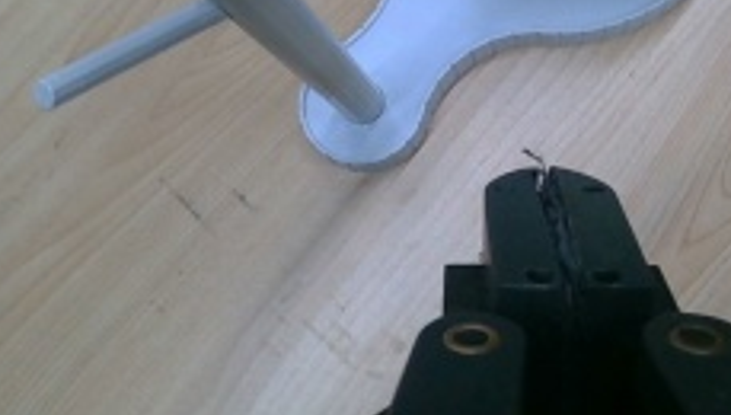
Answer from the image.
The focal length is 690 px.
Depth of point (292, 272) minus depth of point (515, 362)? Answer in a sentence.
The front-to-back separation from point (515, 362) back to point (292, 272) is 9.9 in.
Depth of point (52, 202) minus depth of point (454, 30)? Answer in a sentence.
The front-to-back separation from point (454, 30) back to point (52, 202) is 1.8 in.
camera to point (119, 167) distance pls
Answer in a sentence.
The estimated depth of point (119, 167) from the camera is 13.7 in.
camera to point (269, 343) distance pls
Answer in a sentence.
Judging by eye, point (269, 343) is 12.5 in from the camera.
So is point (244, 355) further from the camera than 20 in, would you say? Reply YES or NO.
NO
